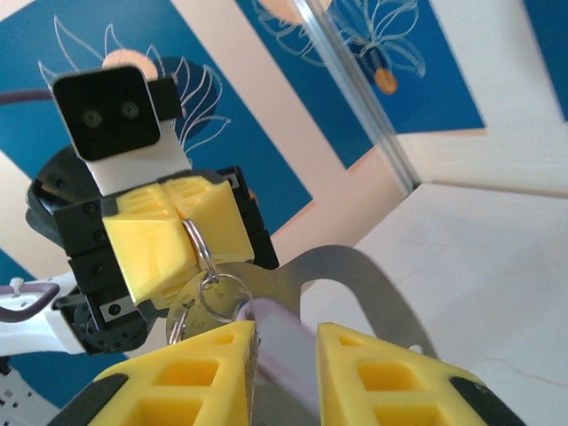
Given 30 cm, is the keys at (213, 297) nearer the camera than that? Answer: yep
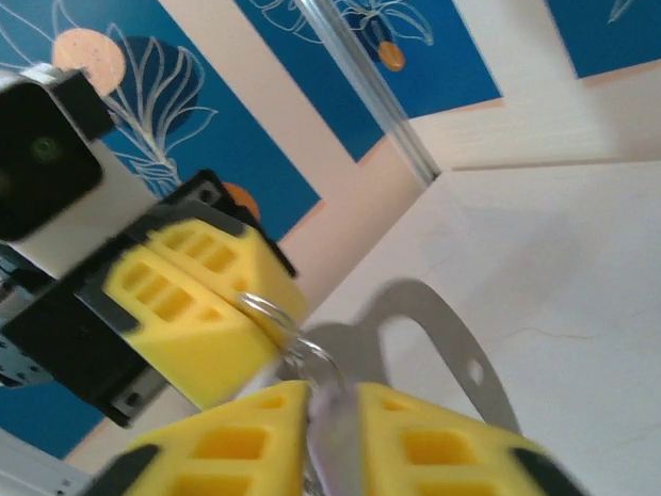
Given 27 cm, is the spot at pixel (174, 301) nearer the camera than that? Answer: yep
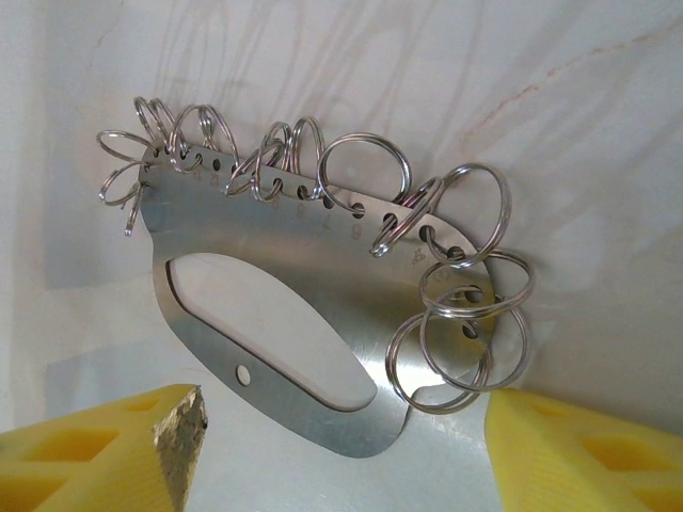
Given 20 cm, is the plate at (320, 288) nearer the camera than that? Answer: yep
